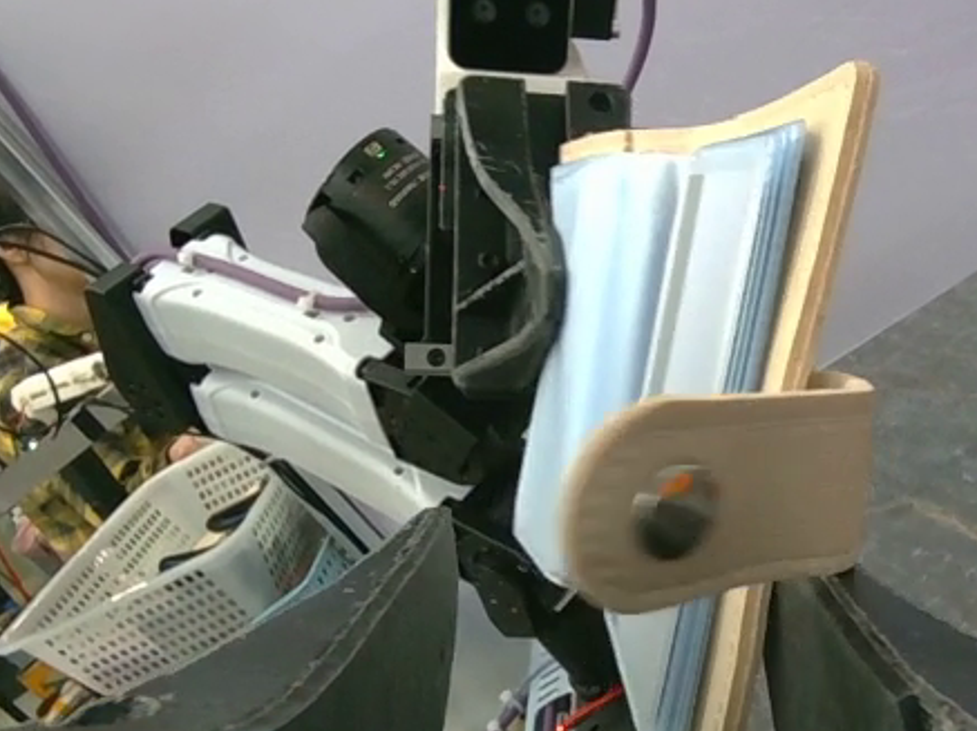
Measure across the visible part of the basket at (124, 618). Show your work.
Physical size: about 25.2 cm
Opposite edges: (57, 667), (282, 487)
Size in pixels = sqrt((282 - 57)^2 + (667 - 487)^2) = 288 px
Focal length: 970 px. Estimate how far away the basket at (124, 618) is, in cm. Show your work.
Depth = focal length * physical size / size in pixels = 970 * 25.2 / 288 = 84.9 cm
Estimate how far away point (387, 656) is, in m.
0.098
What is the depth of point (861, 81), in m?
0.122
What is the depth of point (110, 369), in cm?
57.8
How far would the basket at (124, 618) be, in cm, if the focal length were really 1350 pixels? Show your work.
Depth = focal length * physical size / size in pixels = 1350 * 25.2 / 288 = 118.1 cm
